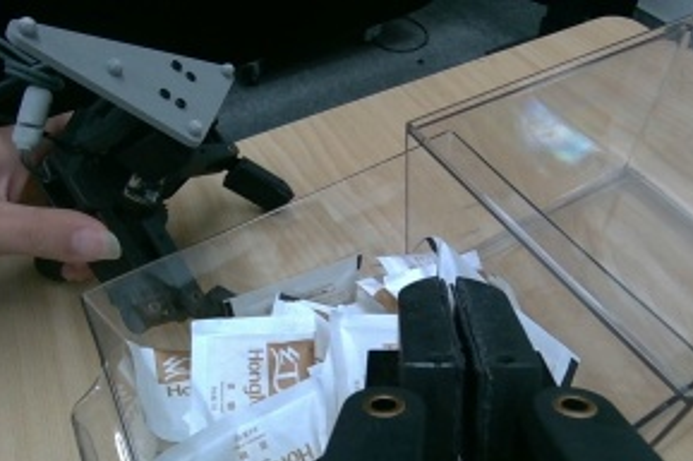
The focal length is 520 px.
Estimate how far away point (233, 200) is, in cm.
36.3
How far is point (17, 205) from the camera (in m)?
0.233
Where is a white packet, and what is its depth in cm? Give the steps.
Location: (252, 354)
Endpoints: (192, 368), (312, 363)
Size in the image = sqrt((312 - 192)^2 + (368 - 363)^2) = 120 px
Physical size: about 4.6 cm
Depth = focal length * physical size / size in the image = 520 * 4.6 / 120 = 19.9 cm
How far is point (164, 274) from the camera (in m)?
0.208
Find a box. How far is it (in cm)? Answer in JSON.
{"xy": [670, 186], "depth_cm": 35.5}
